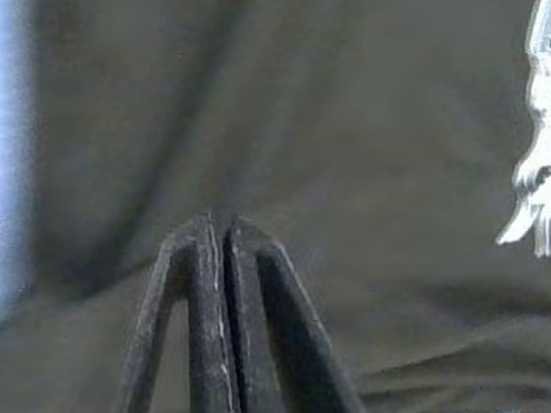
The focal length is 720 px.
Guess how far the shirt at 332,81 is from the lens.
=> Around 335 mm
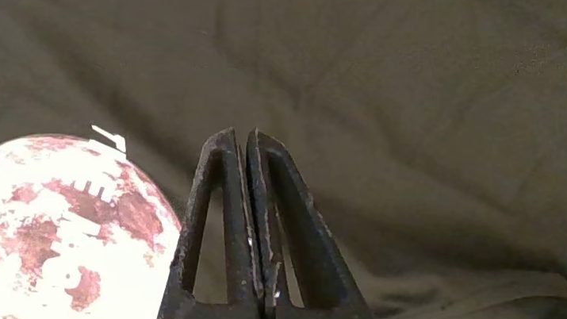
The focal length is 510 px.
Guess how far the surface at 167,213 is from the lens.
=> Around 250 mm
